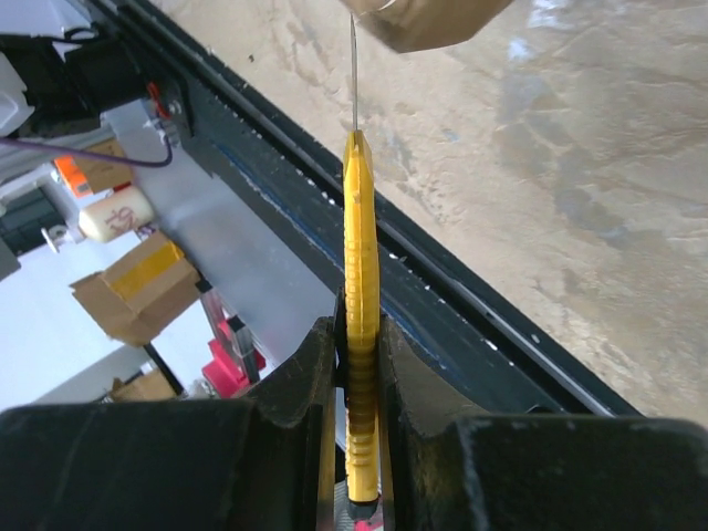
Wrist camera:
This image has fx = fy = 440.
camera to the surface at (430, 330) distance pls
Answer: 32.3 centimetres
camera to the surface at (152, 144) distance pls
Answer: 59.7 centimetres
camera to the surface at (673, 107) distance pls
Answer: 13.9 centimetres
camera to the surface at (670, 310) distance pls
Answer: 17.8 centimetres
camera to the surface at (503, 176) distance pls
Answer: 20.4 centimetres
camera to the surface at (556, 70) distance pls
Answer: 15.9 centimetres
